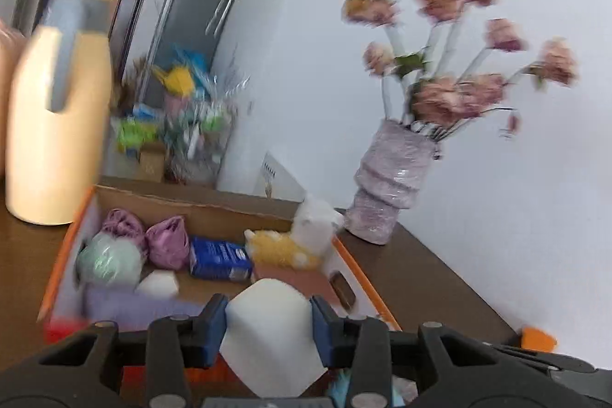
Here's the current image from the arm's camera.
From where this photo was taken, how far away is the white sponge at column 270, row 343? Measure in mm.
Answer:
about 129 mm
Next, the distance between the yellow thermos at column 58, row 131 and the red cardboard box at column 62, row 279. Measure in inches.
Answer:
about 7.6 in
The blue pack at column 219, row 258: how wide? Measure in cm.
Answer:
about 7.9 cm
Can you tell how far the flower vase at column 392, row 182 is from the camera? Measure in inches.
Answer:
about 24.5 in
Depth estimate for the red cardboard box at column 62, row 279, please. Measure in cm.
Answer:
about 24.3 cm
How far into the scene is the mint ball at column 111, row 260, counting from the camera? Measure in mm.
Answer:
about 305 mm
